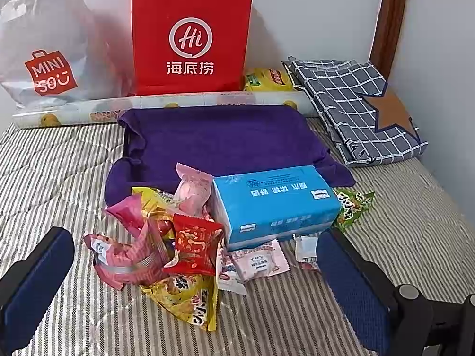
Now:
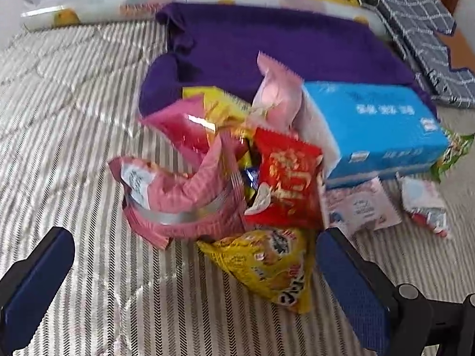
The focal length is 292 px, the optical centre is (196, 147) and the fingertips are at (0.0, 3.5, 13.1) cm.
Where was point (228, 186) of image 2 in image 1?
[155, 250]
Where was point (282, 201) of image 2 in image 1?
[186, 259]
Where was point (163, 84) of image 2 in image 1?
[120, 183]
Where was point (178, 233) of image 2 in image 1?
[126, 279]
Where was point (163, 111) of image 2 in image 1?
[118, 205]
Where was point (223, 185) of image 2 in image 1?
[150, 250]
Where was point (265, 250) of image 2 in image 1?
[168, 286]
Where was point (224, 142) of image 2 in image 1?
[150, 224]
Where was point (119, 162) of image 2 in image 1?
[90, 237]
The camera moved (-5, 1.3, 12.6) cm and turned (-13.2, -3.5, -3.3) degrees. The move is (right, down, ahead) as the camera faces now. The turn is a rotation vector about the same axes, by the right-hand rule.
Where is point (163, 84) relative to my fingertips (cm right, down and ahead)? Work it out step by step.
Same point in image 1: (120, 183)
Lens distortion: too large to triangulate
Depth by eye ≈ 26.5 cm
Right of the camera = (x - centre x) · depth / focal length = (163 - 196) · 26.5 / 292 = -3.0 cm
Down from the camera = (y - centre y) · depth / focal length = (84 - 147) · 26.5 / 292 = -5.7 cm
Offset = (right, down, depth) - fingertips = (-3.0, -5.7, 26.5) - (0.0, 3.5, 13.1) = (-3.0, -9.2, 13.4) cm
Between the fingers? no
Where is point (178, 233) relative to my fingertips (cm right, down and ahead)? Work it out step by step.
Same point in image 1: (126, 279)
Lens distortion: too large to triangulate
Depth by eye ≈ 17.7 cm
Right of the camera ≈ -1.1 cm
Down from the camera ≈ 5.4 cm
Offset = (right, down, depth) - fingertips = (-1.1, 5.4, 17.7) - (0.0, 3.5, 13.1) = (-1.1, 1.9, 4.6) cm
Between the fingers? no
